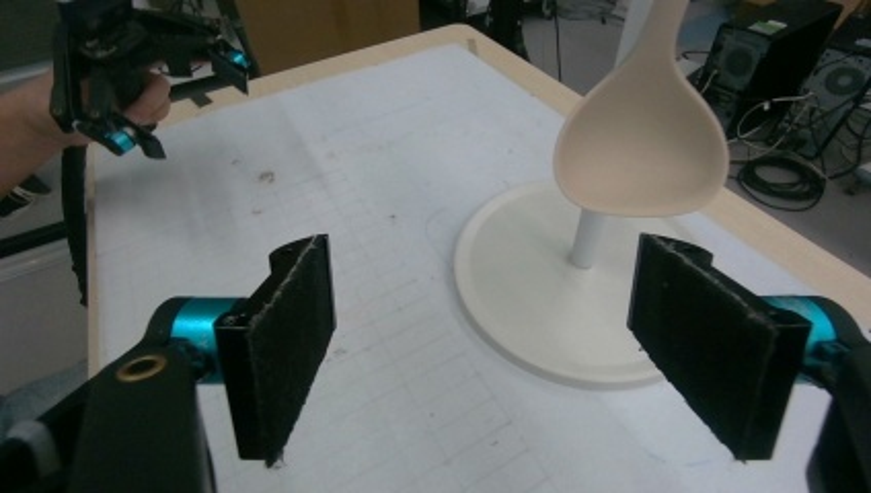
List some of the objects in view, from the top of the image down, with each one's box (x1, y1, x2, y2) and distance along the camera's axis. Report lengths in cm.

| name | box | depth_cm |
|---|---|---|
| beige ladle | [555, 0, 729, 267] | 23.6 |
| white round stand | [454, 183, 688, 388] | 35.1 |

